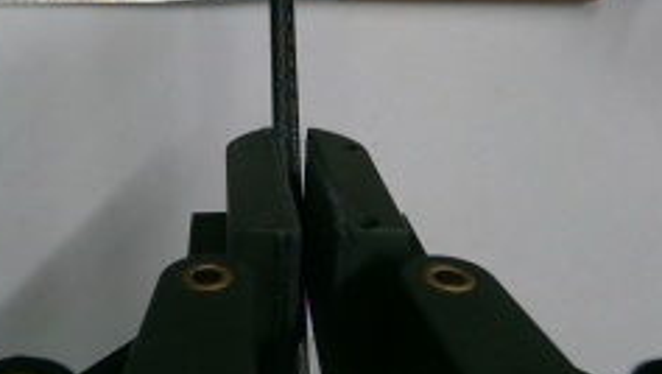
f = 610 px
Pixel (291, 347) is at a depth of 0.08 m.
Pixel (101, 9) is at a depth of 0.16 m.
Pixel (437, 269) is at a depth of 0.07 m.
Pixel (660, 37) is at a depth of 0.23 m.
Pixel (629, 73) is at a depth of 0.22 m.
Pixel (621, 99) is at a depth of 0.21 m.
